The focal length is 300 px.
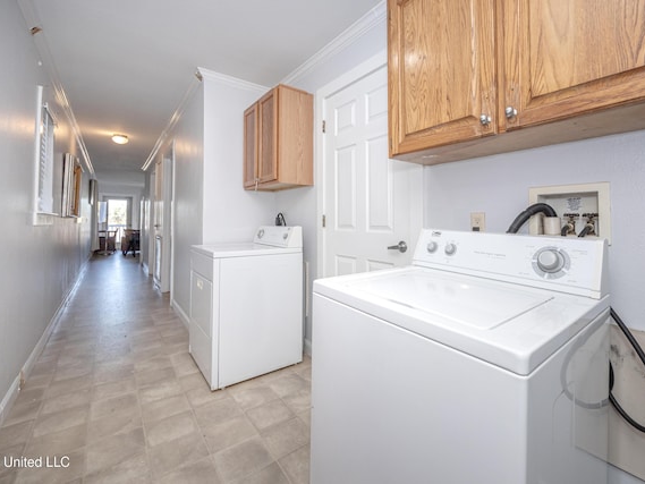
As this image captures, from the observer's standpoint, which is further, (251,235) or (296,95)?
(251,235)

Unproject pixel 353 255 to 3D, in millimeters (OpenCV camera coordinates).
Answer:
(217, 95, 2060)

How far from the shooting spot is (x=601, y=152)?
3.31 ft

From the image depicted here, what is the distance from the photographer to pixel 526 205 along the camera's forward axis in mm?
1204

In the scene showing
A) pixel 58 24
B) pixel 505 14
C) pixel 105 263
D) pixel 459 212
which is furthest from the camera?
pixel 105 263

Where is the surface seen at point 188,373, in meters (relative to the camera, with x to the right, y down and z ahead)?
(-0.98, 0.97, 2.22)

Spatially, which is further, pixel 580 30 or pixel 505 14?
pixel 505 14

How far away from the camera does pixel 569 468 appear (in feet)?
2.17

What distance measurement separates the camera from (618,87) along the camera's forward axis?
732mm

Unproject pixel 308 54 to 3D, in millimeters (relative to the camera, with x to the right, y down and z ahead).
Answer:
(-103, -1494, 2383)

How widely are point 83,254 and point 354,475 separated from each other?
25.2 feet

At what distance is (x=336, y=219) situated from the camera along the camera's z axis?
7.21 feet

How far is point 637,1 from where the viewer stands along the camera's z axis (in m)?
0.69

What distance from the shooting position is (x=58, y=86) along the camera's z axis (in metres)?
3.07

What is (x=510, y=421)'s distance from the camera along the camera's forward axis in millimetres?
520

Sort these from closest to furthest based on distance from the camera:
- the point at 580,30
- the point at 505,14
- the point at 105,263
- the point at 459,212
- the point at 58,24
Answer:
the point at 580,30
the point at 505,14
the point at 459,212
the point at 58,24
the point at 105,263

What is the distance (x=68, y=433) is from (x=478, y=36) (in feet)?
8.46

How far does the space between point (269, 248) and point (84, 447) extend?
1435mm

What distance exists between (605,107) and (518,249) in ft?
1.54

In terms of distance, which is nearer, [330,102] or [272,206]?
[330,102]

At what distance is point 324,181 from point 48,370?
2453 mm

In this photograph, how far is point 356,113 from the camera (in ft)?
6.59

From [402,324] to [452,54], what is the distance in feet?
3.29
